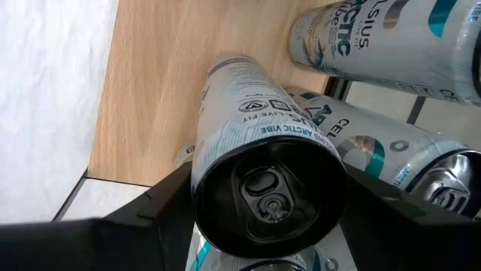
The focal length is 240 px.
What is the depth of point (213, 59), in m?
0.218
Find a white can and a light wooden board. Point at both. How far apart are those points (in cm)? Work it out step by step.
White can: at (259, 215), depth ≈ 9.0 cm
Light wooden board: at (174, 34), depth ≈ 20.3 cm
Difference across the image ≈ 13.0 cm
Depth difference = 20.3 - 9.0 = 11.3 cm
Distance = sqrt(difference across the image^2 + depth difference^2) = sqrt(13.0^2 + 11.3^2) = 17.2 cm
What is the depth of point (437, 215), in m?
0.065
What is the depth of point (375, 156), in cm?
12.2
